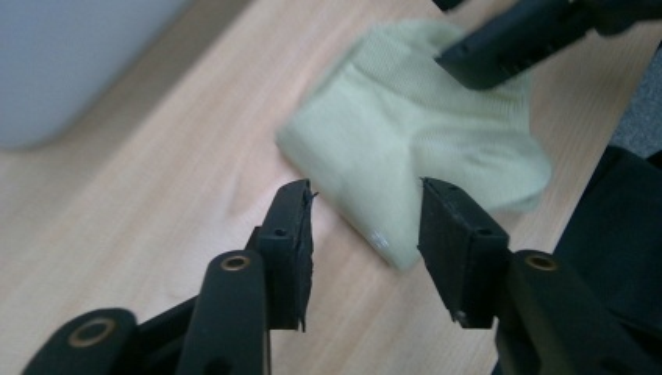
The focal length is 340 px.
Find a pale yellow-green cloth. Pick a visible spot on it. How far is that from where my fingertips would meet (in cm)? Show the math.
Where the fingertips would meet: pixel (360, 210), depth ≈ 11.4 cm
Pale yellow-green cloth: pixel (389, 127), depth ≈ 15.3 cm
Ahead = object depth − fingertip depth = 15.3 − 11.4 = 3.9 cm
Right of the fingertips ≈ 1.7 cm
Down from the fingertips ≈ -3.5 cm
Distance = √(ahead² + right² + down²) = √(3.9² + 1.7² + (-3.5)²) = 5.5 cm
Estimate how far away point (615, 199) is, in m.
0.23
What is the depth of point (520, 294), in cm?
6.4
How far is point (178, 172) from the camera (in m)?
0.15
